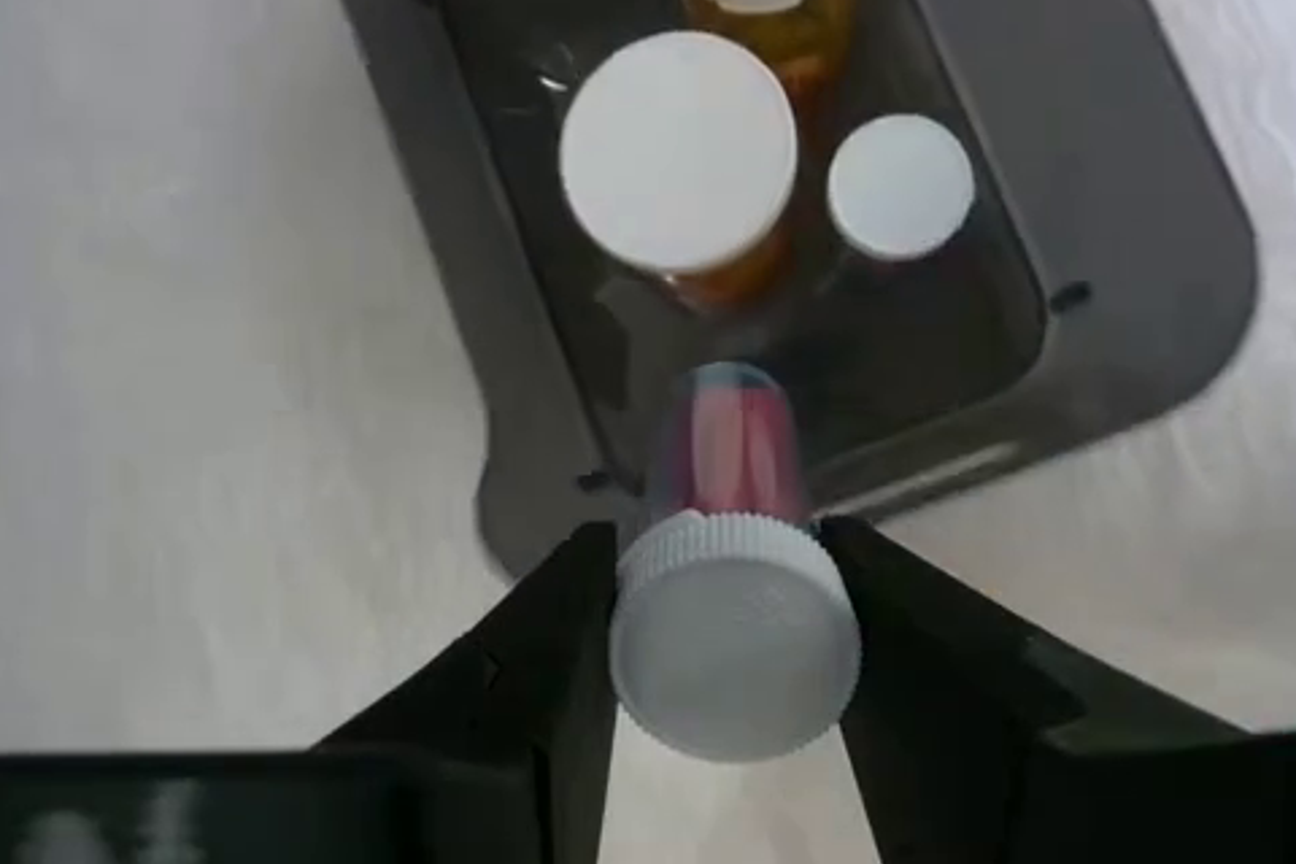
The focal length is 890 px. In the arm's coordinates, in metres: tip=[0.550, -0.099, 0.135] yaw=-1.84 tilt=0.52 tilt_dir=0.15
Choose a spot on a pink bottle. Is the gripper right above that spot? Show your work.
Pink bottle: at (730, 619)
Going straight down, the gripper lands at: (736, 567)
Offset right in the image: about 0.003 m
Offset up in the image: about -0.003 m
Image right, in the arm's axes = (cos(yaw), sin(yaw)) = (cos(-1.84), sin(-1.84)) = (-0.266, -0.964)
Image up, in the arm's axes = (-sin(yaw), cos(yaw)) = (0.964, -0.266)
Move = offset right * image right + offset up * image up = 0.003 * (-0.266, -0.964) + (-0.003) * (0.964, -0.266) = (-0.004, -0.002) m
Target = tip + move = (0.550, -0.099) + (-0.004, -0.002) = (0.546, -0.101) m
Length of the move = sqrt((-0.004)^2 + (-0.002)^2) = 0.004 m
Lined up (within 0.02 m)? 0.004 < 0.02, so yes
